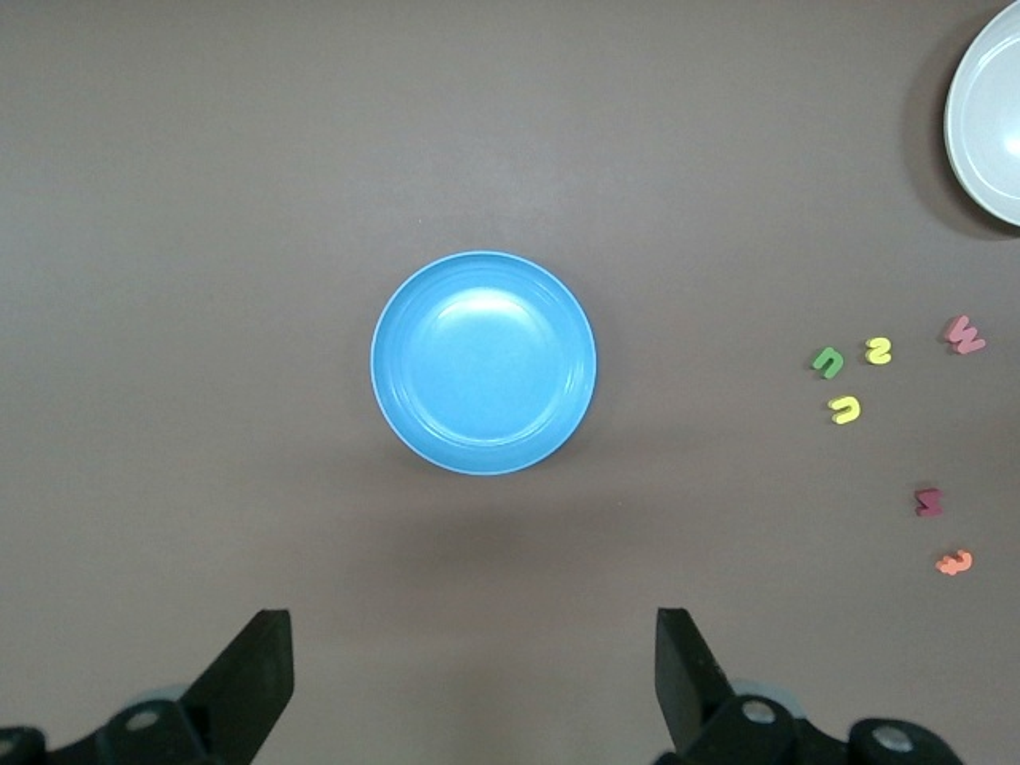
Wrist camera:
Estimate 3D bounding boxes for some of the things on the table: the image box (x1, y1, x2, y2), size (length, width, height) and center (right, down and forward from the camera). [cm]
1. blue plate: [371, 252, 596, 475], [19.1, 19.1, 2.1], [-2.3, -1.6, 55.3] cm

